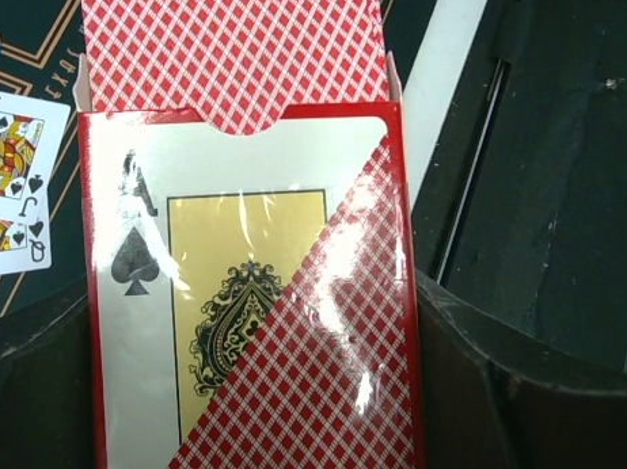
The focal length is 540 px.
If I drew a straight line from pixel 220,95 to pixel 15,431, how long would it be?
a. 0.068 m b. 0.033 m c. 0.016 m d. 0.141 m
a
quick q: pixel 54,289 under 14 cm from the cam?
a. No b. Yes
a
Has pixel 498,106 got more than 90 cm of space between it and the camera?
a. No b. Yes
a
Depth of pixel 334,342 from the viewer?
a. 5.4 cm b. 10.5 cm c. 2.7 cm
b
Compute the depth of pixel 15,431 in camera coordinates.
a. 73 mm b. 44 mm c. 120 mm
a
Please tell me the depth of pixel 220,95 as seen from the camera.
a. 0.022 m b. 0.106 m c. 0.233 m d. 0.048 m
b
